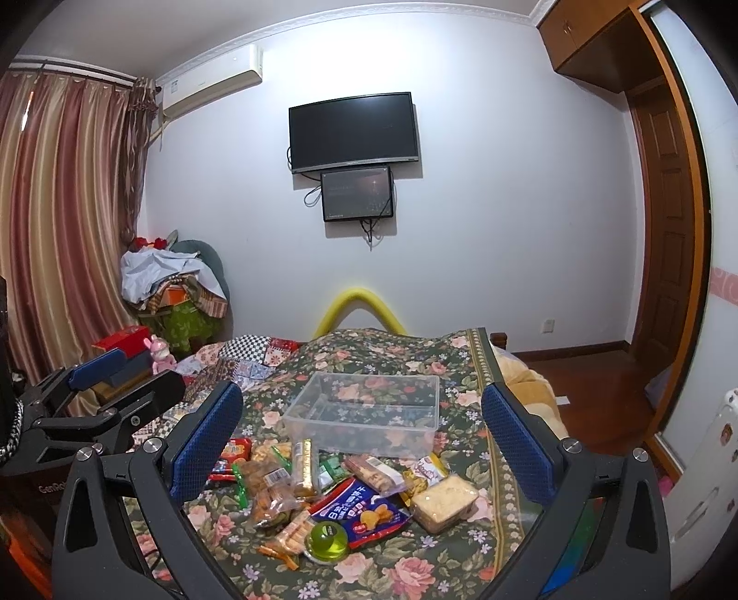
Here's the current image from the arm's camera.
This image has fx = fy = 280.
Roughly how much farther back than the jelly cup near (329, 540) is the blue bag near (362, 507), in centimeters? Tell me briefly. 5.4 cm, approximately.
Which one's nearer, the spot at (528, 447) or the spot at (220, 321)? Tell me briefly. The spot at (528, 447) is closest.
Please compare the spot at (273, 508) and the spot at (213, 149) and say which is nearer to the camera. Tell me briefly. Going with the spot at (273, 508).
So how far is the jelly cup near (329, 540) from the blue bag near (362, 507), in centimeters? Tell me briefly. About 6.5 cm.
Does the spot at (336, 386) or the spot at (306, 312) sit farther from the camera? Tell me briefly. The more distant is the spot at (306, 312).
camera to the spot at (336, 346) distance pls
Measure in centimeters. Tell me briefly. Estimated at 82.7 cm.
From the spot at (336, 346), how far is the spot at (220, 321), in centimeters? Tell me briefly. ~126.7 cm
